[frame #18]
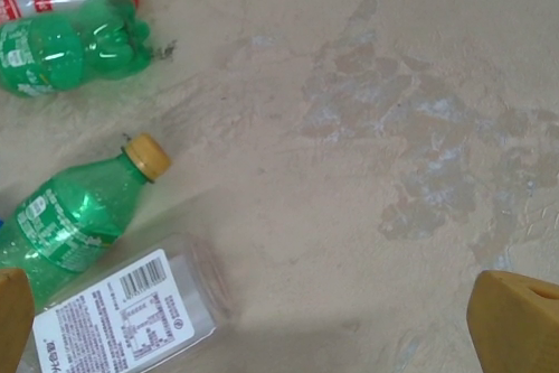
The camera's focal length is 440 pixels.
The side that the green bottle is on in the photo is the left.
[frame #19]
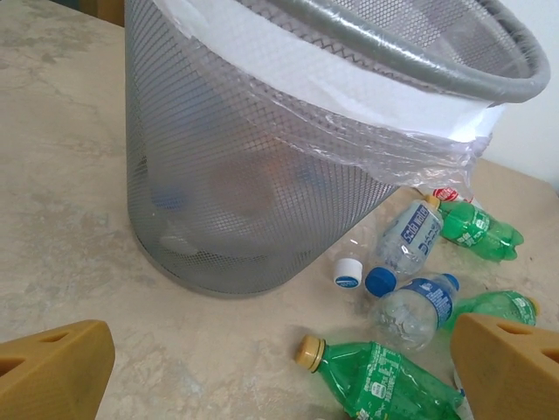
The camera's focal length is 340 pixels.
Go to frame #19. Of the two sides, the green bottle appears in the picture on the right.
